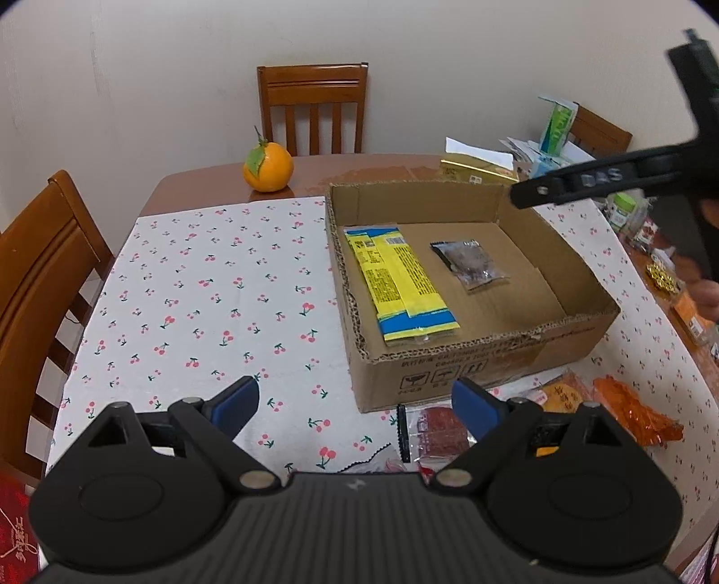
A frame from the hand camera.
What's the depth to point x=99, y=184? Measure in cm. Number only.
105.8
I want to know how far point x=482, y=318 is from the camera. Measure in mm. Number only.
308
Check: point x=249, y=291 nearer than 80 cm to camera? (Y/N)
Y.
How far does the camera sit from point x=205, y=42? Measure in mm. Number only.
803
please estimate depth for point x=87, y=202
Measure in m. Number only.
1.093
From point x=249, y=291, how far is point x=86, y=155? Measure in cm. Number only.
131.2
